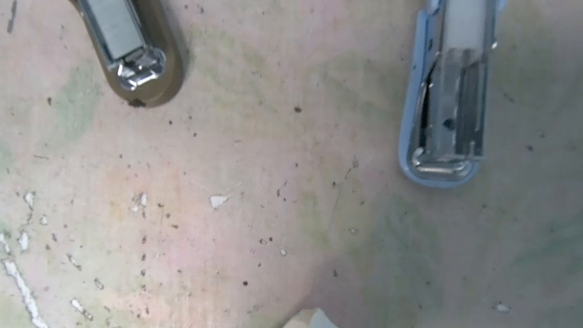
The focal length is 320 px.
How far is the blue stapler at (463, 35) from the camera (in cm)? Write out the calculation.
True span ≈ 2.6 cm
Edges: (416, 25), (496, 42)
Apparent span = sqrt((496 - 416)^2 + (42 - 25)^2) = 82 px
Distance = focal length * true span / apparent span = 320 * 2.6 / 82 = 10.1 cm
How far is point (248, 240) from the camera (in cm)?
12.6
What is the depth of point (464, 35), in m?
0.10
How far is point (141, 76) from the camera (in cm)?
11.7
